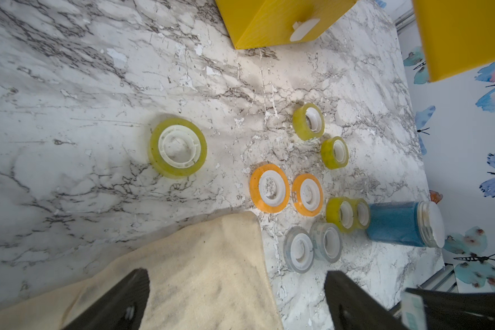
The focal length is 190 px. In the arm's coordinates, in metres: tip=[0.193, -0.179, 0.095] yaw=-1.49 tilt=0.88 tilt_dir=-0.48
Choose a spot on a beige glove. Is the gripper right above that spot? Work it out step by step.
Beige glove: at (197, 263)
Where the gripper would land: (187, 257)
Error right in the picture ≈ 0.010 m
Error up in the picture ≈ -0.006 m
Picture right, in the arm's axes = (cos(yaw), sin(yaw)) = (cos(-1.49), sin(-1.49)) = (0.081, -0.997)
Picture up, in the arm's axes = (-sin(yaw), cos(yaw)) = (0.997, 0.081)
Move = error right * picture right + error up * picture up = 0.010 * (0.081, -0.997) + (-0.006) * (0.997, 0.081) = (-0.005, -0.010) m
Goal = tip + move = (0.193, -0.179) + (-0.005, -0.010) = (0.188, -0.189) m
Length of the move = sqrt((-0.005)^2 + (-0.010)^2) = 0.011 m
Lined up (within 0.02 m)? 0.011 < 0.02, so yes
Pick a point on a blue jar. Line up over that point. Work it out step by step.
Blue jar: at (402, 223)
Where the gripper would land: (187, 257)
Error right in the picture ≈ 0.307 m
Error up in the picture ≈ 0.022 m
Picture right, in the arm's axes = (cos(yaw), sin(yaw)) = (cos(-1.49), sin(-1.49)) = (0.081, -0.997)
Picture up, in the arm's axes = (-sin(yaw), cos(yaw)) = (0.997, 0.081)
Move = error right * picture right + error up * picture up = 0.307 * (0.081, -0.997) + 0.022 * (0.997, 0.081) = (0.047, -0.304) m
Goal = tip + move = (0.193, -0.179) + (0.047, -0.304) = (0.240, -0.483) m
Length of the move = sqrt(0.047^2 + (-0.304)^2) = 0.308 m
Lined up before moving (within 0.02 m)? 0.308 >= 0.02, so no
